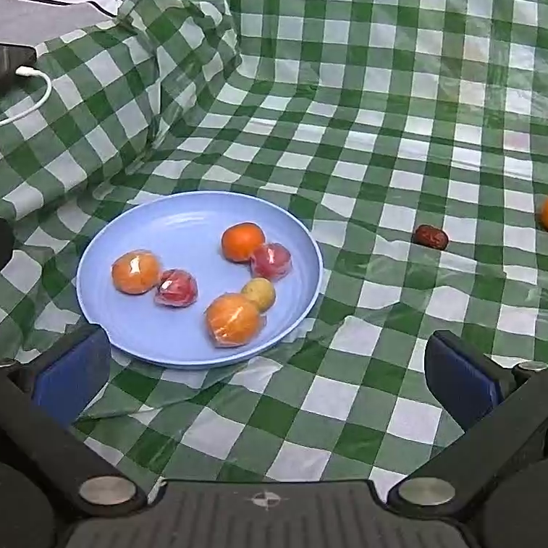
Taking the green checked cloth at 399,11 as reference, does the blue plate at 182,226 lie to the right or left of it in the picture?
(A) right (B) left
B
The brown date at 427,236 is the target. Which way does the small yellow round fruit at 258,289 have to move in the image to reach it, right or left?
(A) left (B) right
B
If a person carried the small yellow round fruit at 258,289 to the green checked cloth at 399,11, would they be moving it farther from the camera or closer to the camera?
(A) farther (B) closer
A
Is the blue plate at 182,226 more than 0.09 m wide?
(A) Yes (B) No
A
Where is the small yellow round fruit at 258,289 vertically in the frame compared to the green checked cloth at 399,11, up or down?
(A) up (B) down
B
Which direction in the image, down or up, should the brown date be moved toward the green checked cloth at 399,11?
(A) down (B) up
B
